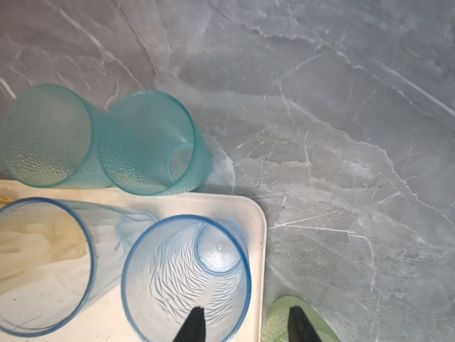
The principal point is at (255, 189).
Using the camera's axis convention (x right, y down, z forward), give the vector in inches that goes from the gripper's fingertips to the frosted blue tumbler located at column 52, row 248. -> [-6.8, 0.0, 4.2]
